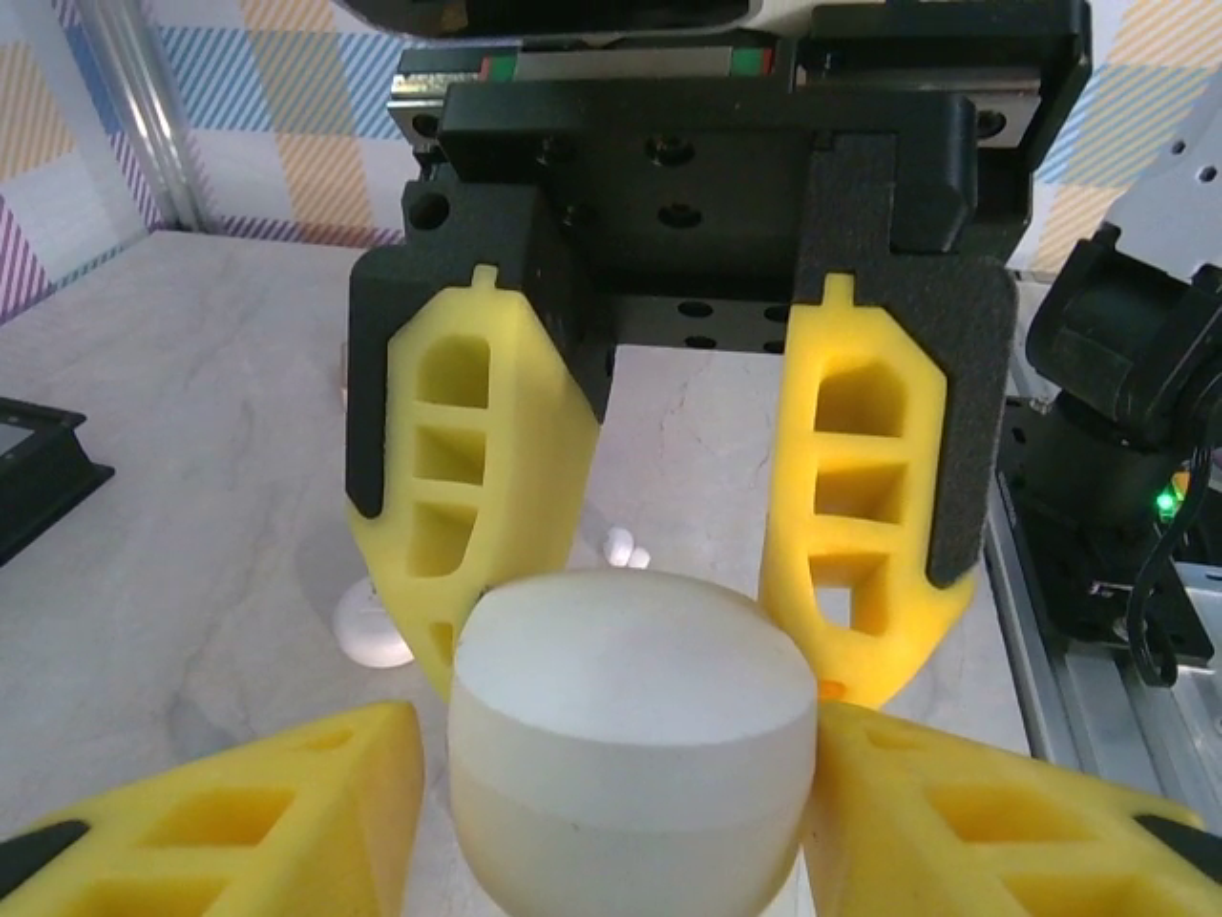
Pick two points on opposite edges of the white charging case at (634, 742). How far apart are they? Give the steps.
True size ~ 3.7 cm
Edges: (447, 742), (814, 742)
Size in the image = 814 - 447 = 367 px
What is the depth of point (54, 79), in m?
0.638
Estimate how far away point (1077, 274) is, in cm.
33.3
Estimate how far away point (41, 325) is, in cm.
57.9
